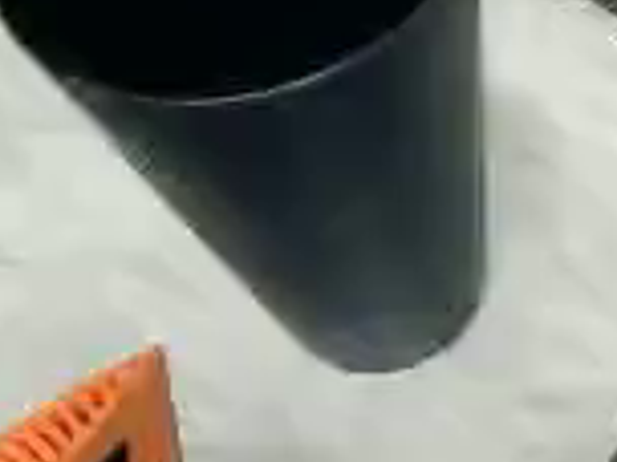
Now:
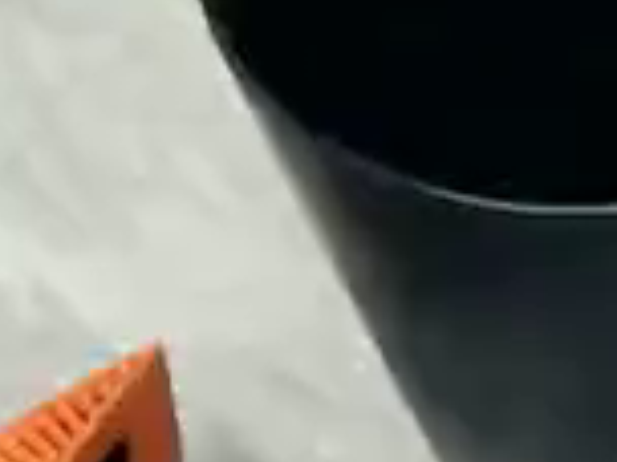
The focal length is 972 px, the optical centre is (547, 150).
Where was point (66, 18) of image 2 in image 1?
out of view
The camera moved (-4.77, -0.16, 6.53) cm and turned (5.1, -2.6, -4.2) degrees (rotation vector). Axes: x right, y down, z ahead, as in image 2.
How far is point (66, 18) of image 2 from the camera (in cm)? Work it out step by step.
Same point in image 1: out of view, so can't triangulate
Depth ~ 33.3 cm
